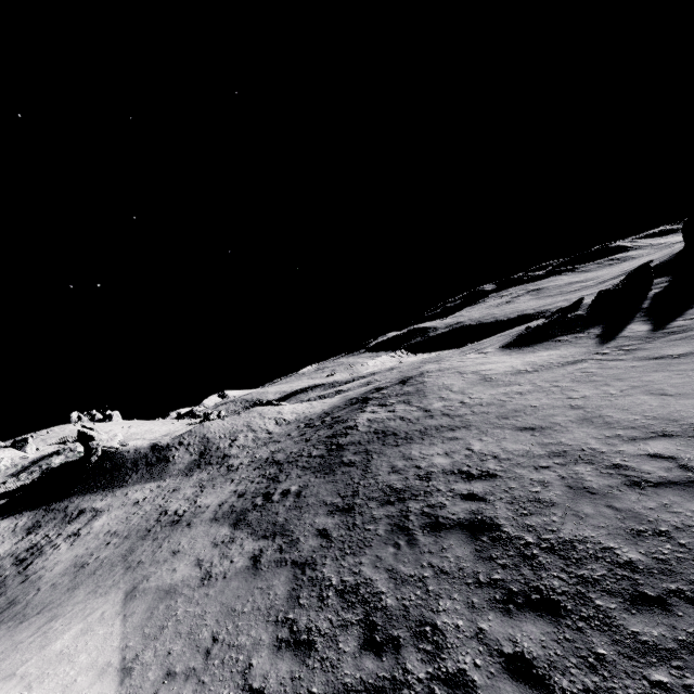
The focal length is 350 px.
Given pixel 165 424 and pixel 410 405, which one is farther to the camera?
pixel 165 424

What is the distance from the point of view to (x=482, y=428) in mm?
12633

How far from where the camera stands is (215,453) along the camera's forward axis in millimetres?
27859

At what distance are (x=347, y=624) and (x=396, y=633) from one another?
1.02 metres

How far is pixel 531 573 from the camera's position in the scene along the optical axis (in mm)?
5914

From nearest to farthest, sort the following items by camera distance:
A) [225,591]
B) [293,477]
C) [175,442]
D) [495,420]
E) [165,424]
[225,591]
[495,420]
[293,477]
[175,442]
[165,424]

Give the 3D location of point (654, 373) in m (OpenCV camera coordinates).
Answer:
(11.17, 0.97, 12.61)

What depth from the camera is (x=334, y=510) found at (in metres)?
10.5

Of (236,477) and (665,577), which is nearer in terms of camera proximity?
(665,577)

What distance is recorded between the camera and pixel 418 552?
24.3 feet

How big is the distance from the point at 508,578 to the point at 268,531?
24.3 ft

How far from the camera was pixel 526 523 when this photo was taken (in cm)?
708

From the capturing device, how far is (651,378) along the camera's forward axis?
12.2m

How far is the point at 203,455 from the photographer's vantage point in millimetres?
28469

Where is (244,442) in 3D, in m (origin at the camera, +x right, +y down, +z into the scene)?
(-8.41, 7.88, 28.48)

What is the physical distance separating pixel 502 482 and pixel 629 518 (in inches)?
110

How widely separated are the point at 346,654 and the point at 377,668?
66 cm

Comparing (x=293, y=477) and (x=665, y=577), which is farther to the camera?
(x=293, y=477)

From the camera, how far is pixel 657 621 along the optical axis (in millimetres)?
4535

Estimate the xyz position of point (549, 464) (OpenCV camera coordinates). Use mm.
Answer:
(5172, 3009, 8875)

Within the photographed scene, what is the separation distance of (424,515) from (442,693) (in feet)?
13.0

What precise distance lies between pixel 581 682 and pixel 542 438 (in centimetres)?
697

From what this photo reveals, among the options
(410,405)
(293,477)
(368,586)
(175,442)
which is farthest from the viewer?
(175,442)
